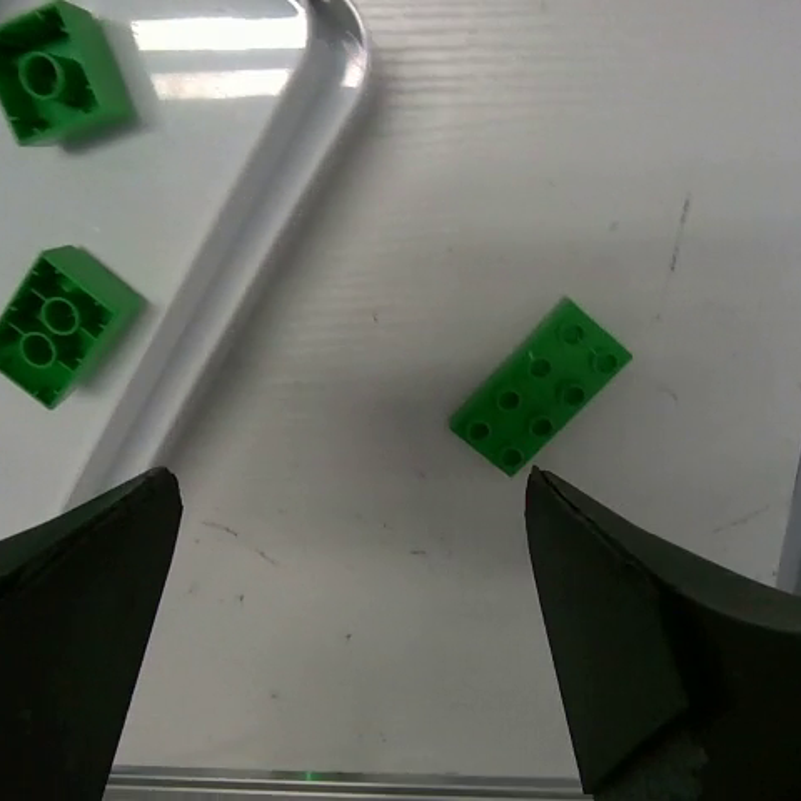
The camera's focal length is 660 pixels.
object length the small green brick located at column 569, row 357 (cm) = 6.2
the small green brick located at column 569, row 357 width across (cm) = 3.1
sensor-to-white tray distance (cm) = 21.0
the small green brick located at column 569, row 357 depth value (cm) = 22.9
